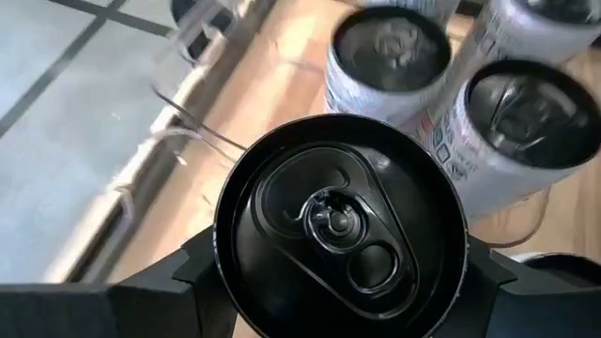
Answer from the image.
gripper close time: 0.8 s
Of the soda can located at 338,225 and pixel 26,275, which lies nearer to the camera? the soda can located at 338,225
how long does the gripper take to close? 0.8 s
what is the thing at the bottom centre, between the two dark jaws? a can with a black lid
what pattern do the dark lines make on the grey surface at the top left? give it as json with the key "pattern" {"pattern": "grid of tiles"}
I need the actual distance from pixel 22,112 to the soda can located at 338,225, not the on-screen one. 1.813 metres
Work out how far pixel 148,244 is from the camera's viewpoint. 0.255 metres
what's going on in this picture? a black-topped drink can sits between the gripper's dark jaws, with more cans standing on a wooden-looking surface beside a grey tiled area.
